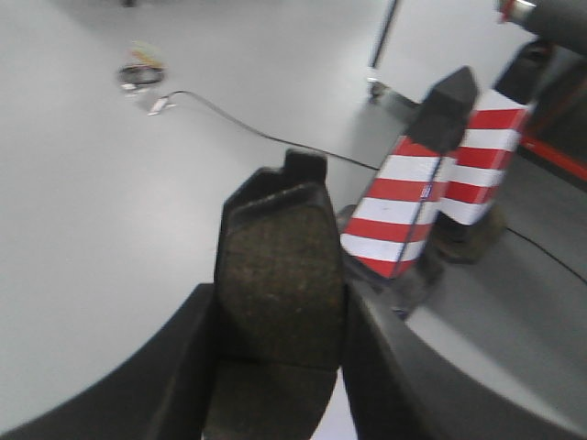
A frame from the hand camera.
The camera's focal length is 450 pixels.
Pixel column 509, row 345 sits 131.8 centimeters from the camera.
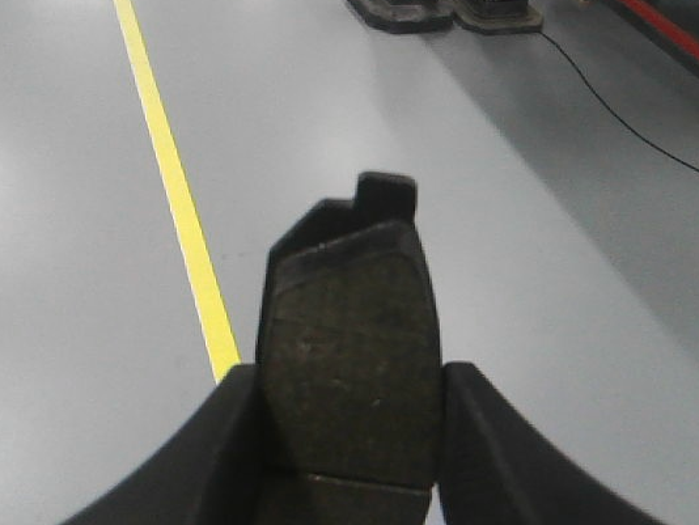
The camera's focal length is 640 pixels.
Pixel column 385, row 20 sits 239.0 centimeters from the camera.
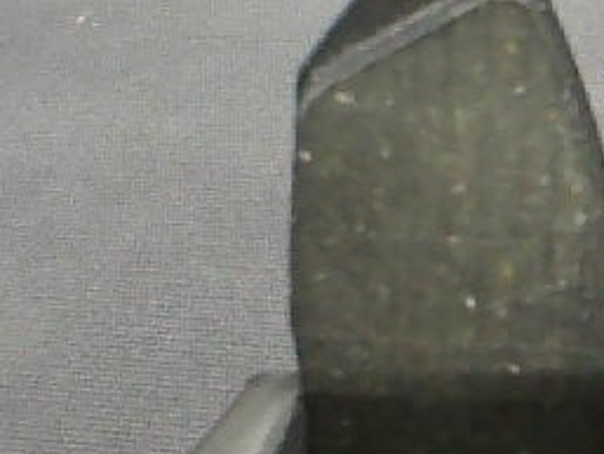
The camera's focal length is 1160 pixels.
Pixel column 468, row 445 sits 11.6 centimeters from the camera.
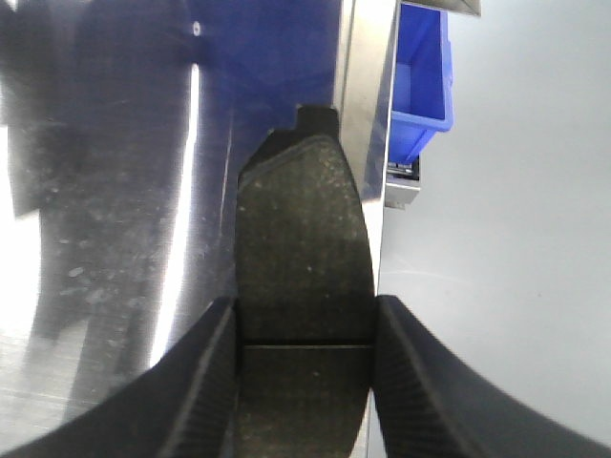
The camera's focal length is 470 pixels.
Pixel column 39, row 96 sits 41.2 centimeters from the camera.
